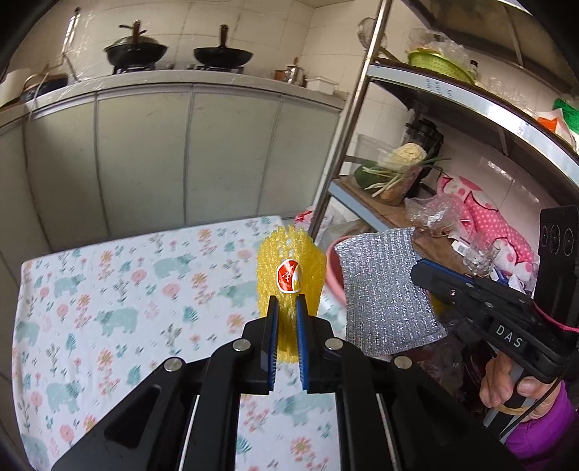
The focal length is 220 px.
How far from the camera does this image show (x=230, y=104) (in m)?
0.752

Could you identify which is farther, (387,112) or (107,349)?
(387,112)

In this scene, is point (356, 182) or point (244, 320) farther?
point (356, 182)

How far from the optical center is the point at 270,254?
0.451 feet

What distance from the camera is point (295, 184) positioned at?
1200mm

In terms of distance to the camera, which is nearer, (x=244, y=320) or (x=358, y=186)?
(x=244, y=320)

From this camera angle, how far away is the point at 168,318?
0.232m

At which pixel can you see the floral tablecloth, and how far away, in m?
(108, 290), 0.226 m

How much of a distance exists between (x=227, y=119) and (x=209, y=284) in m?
0.772

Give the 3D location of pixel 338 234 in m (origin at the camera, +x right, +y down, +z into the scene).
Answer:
(0.158, -0.036, 0.683)

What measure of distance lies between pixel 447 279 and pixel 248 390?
0.495ft

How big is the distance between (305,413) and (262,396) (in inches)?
1.91

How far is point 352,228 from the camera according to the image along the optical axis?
708 millimetres

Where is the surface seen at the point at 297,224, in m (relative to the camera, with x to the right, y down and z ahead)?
(0.048, -0.102, 1.067)

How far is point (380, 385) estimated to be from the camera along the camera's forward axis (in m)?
0.061

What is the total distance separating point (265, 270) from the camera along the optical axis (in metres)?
0.137

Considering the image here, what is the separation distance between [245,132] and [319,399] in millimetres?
963

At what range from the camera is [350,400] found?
2.00 inches

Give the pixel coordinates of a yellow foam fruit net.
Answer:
(289, 253)
